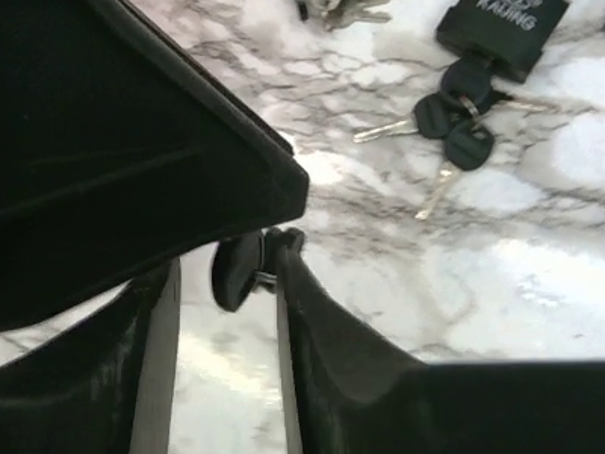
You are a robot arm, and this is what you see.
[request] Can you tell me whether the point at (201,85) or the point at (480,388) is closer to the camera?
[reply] the point at (480,388)
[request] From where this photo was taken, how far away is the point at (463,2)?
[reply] 334 mm
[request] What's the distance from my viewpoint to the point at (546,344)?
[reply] 336 mm
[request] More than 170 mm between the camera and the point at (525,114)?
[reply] yep
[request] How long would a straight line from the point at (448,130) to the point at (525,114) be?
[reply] 45 mm
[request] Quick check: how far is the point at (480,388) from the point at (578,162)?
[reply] 339 mm
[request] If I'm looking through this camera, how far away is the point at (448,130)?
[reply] 346 mm
